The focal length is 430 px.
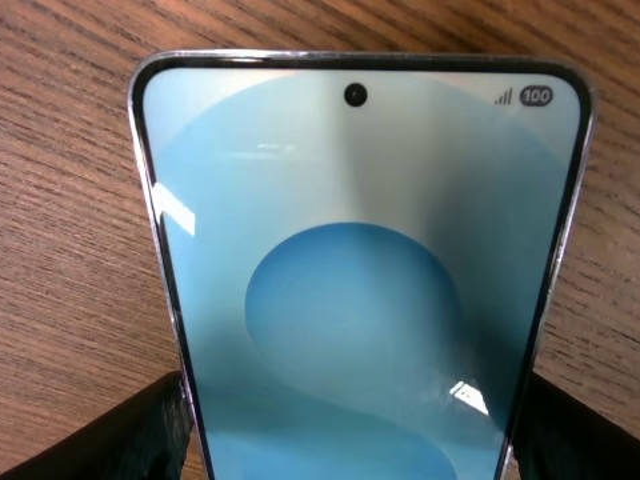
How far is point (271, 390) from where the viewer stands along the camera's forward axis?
0.085 metres

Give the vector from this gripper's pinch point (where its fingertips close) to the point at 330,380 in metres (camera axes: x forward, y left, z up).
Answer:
(-0.012, 0.005, 0.007)

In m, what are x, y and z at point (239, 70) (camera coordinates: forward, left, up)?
(0.063, 0.011, 0.024)

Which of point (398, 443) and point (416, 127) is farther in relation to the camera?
point (398, 443)

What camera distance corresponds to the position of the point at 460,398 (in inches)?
3.24

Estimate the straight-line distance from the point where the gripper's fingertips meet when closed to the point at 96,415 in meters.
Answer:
0.063

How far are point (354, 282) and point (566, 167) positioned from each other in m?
0.039

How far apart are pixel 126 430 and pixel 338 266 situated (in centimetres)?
4.3

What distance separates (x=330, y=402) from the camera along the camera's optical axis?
0.085 metres

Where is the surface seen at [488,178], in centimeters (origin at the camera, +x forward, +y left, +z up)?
(6.5, -2.6, 1.0)

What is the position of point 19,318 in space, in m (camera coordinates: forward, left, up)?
(0.098, 0.065, -0.017)

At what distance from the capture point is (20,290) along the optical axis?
3.72 inches

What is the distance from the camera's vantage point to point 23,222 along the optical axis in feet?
0.288

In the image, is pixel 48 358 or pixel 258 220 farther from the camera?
pixel 48 358

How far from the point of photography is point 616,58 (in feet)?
0.218

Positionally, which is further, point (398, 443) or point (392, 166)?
point (398, 443)

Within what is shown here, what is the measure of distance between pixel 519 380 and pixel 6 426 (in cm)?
12.2

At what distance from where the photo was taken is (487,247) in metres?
0.070

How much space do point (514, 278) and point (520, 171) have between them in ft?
0.063

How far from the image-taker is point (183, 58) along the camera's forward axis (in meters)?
0.064

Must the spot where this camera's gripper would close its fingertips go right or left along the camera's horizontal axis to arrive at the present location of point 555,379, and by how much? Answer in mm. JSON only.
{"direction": "right", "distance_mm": 48}

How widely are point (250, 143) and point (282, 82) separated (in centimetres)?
1.0

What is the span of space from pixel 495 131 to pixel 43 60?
0.241 ft

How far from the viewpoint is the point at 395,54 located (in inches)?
2.50
